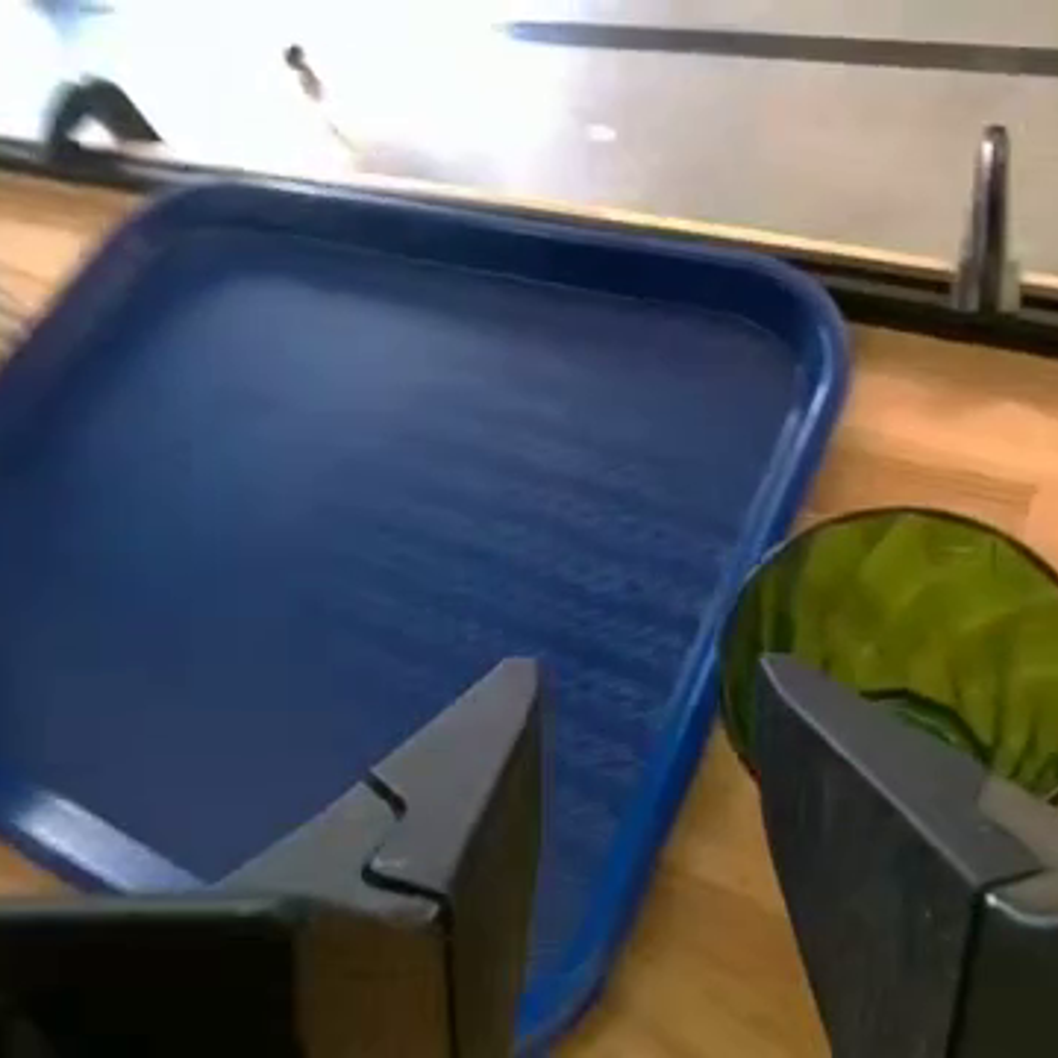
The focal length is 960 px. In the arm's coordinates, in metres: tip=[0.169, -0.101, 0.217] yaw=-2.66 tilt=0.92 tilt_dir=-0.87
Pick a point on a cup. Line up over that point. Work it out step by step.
Cup: at (918, 648)
Spot straight below the gripper: (803, 951)
Error right in the picture: about 0.042 m
Error up in the picture: about 0.056 m
Picture right, in the arm's axes = (cos(yaw), sin(yaw)) = (cos(-2.66), sin(-2.66)) = (-0.886, -0.463)
Picture up, in the arm's axes = (-sin(yaw), cos(yaw)) = (0.463, -0.886)
Move = error right * picture right + error up * picture up = 0.042 * (-0.886, -0.463) + 0.056 * (0.463, -0.886) = (-0.011, -0.069) m
Target = tip + move = (0.169, -0.101) + (-0.011, -0.069) = (0.158, -0.170) m
Length of the move = sqrt((-0.011)^2 + (-0.069)^2) = 0.070 m
Already lined up (within 0.02 m)? 0.070 >= 0.02, so no
